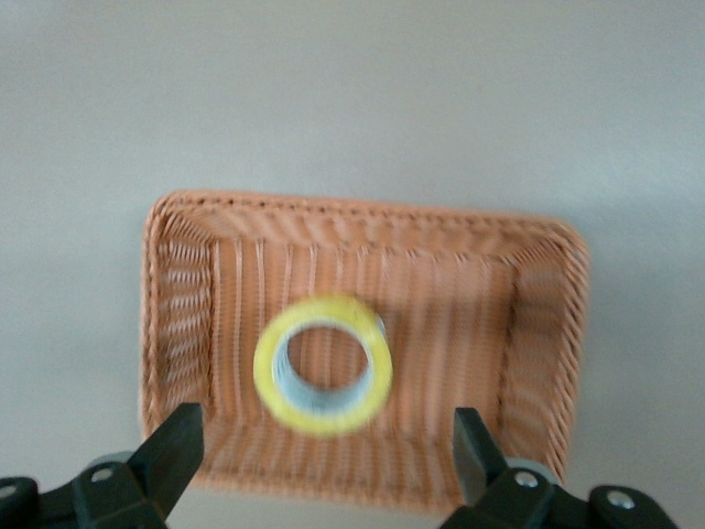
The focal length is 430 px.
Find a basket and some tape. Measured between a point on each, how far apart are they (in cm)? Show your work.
Basket: at (364, 209), depth ≈ 32.6 cm
Tape: at (320, 416), depth ≈ 35.5 cm
Gap across the image ≈ 17.1 cm
Depth gap = 35.5 − 32.6 = 2.9 cm
Distance = √(gap across the image² + depth gap²) = √(17.1² + 2.9²) = 17.3 cm
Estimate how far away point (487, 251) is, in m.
0.371
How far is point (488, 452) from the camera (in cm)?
11.9
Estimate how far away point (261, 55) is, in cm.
37.5
